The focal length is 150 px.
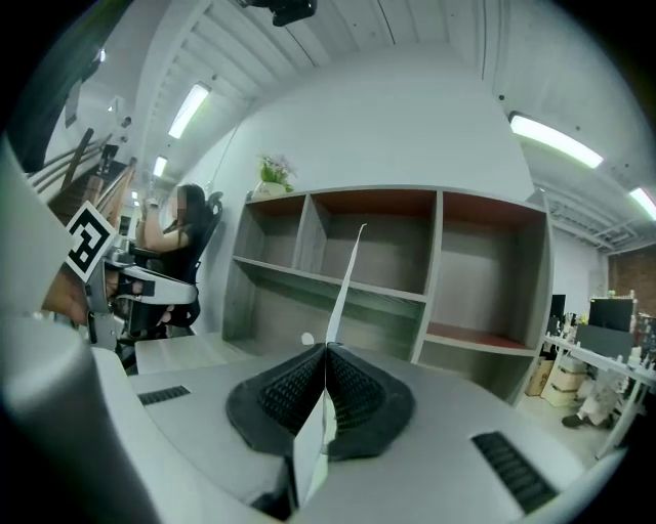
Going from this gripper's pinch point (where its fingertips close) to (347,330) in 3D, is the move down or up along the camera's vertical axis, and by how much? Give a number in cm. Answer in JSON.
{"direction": "down", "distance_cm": 14.0}

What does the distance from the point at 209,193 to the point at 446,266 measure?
1.72 m

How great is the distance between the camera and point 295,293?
53.2cm

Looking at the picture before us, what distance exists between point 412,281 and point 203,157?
2972 millimetres

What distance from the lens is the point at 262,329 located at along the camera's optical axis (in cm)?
58.6

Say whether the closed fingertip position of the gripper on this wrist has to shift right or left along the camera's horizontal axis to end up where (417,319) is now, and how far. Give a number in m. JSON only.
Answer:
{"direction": "right", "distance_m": 0.205}

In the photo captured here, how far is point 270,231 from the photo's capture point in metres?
0.64

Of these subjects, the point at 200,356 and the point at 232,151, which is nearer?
the point at 200,356

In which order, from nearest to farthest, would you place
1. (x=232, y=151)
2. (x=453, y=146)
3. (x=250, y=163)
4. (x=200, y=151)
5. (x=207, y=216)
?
(x=453, y=146)
(x=207, y=216)
(x=250, y=163)
(x=232, y=151)
(x=200, y=151)

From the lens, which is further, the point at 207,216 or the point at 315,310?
the point at 207,216

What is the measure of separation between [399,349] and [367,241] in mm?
315

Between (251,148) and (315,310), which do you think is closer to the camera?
(315,310)

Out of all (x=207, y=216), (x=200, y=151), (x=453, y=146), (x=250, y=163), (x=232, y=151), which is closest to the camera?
(x=453, y=146)

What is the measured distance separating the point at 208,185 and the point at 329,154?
131.3cm

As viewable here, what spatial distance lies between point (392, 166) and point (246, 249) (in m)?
0.61

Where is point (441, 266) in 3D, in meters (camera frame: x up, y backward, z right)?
(-0.006, -0.342, 0.288)

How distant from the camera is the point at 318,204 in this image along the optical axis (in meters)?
0.43

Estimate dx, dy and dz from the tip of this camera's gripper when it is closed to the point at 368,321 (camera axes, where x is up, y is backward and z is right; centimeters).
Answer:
(-10.7, -30.2, 11.9)

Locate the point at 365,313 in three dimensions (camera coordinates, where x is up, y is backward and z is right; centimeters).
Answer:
(-13.8, -41.4, 10.4)

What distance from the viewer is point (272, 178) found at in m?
0.51

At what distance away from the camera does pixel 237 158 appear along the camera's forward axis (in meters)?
1.00

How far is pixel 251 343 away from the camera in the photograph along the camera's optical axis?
573mm

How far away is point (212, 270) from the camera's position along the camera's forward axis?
882 millimetres

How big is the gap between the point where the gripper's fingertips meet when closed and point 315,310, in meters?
0.40

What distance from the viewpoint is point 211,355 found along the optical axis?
40.1 centimetres

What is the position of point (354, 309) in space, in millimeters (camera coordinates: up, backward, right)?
(-130, -431, 75)

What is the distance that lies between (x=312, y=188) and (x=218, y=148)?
179.8 cm
